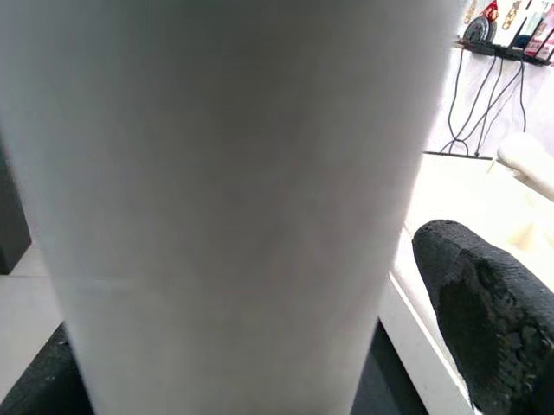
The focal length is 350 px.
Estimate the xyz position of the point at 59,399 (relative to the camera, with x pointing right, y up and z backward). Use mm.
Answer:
(-38, -35, -63)

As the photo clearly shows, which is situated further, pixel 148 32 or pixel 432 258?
pixel 432 258

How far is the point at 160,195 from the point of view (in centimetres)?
4.9

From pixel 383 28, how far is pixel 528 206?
453 millimetres

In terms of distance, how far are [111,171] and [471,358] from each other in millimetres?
74

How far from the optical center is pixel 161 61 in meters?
0.045

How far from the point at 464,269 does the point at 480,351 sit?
0.62 inches

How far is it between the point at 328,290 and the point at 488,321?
0.118ft

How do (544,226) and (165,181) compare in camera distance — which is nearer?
(165,181)

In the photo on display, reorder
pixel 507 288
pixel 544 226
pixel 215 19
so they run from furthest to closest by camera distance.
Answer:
pixel 544 226
pixel 507 288
pixel 215 19

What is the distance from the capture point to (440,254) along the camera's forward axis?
8.0 cm

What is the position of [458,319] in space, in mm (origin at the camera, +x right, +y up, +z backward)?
(38, -24, -73)

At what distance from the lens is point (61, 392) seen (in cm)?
6.2

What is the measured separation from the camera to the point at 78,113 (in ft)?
0.157

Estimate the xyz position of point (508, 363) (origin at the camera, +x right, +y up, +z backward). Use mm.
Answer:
(41, -28, -61)

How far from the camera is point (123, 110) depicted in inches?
1.87

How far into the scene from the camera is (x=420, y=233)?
3.63 inches

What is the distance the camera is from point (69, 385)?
0.203 ft

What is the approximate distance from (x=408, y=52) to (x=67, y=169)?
5.0 cm

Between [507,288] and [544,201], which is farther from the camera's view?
[544,201]

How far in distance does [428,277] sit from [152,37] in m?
0.077

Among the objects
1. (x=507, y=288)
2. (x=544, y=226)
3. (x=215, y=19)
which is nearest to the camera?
(x=215, y=19)

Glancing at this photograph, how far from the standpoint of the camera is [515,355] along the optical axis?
0.198 ft
